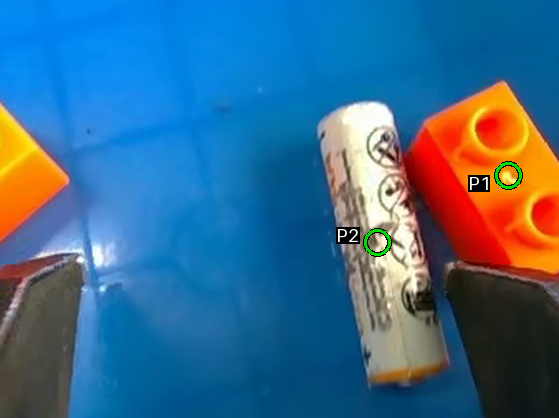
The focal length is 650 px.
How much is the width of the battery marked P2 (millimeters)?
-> 13 millimeters
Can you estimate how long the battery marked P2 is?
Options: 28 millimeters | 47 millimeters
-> 47 millimeters
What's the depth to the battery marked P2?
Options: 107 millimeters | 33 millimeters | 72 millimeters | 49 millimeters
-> 107 millimeters
